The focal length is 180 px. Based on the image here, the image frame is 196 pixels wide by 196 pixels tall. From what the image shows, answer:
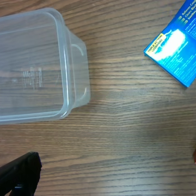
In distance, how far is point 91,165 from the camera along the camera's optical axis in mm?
312

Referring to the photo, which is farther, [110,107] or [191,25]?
[110,107]

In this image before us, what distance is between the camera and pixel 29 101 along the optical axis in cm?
34.8

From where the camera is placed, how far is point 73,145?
32.3 centimetres

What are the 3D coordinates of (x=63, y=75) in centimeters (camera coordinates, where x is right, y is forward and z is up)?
(-3.8, 21.0, 2.5)

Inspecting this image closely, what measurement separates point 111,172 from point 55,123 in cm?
13.1

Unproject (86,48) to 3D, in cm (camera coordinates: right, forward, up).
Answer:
(-1.9, 30.7, 8.5)

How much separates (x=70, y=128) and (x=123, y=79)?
0.421 ft

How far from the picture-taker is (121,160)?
29.4cm

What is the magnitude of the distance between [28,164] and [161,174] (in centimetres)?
24.5

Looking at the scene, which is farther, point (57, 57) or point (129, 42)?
point (57, 57)

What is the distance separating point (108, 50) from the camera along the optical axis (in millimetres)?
294

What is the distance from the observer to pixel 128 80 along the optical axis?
0.285 metres

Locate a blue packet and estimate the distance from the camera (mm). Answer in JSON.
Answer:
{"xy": [195, 37], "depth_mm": 220}

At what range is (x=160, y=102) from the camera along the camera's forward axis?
0.882 feet

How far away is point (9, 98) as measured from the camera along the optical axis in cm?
36.3

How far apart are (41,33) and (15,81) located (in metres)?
0.104

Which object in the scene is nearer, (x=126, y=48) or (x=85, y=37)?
(x=126, y=48)
